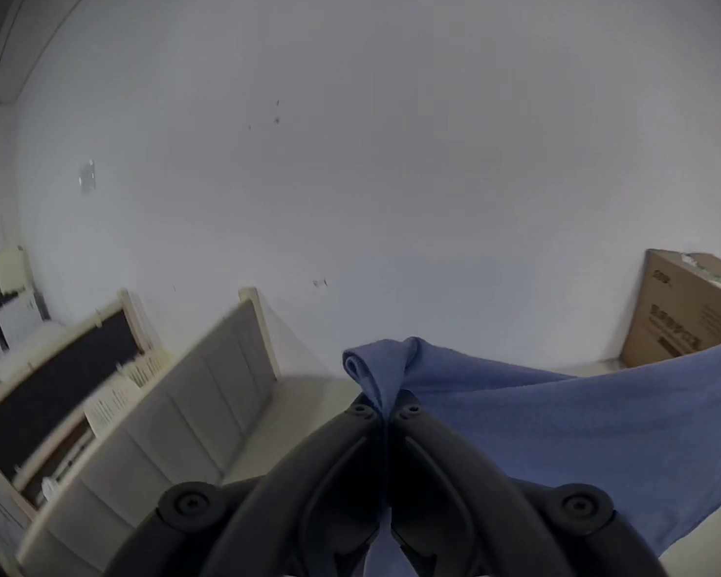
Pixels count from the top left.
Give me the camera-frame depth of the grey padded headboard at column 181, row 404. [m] 0.568 m
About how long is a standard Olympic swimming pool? 50 metres
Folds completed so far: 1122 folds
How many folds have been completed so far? 1122 folds have been completed so far.
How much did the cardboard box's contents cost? The photo can't show what any contents of the box cost, so I can't tell.
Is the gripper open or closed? Closed, pinching some fabric
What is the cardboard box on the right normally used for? It is normally used for packing, storing or shipping things.
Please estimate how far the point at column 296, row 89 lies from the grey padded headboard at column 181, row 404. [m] 0.936 m
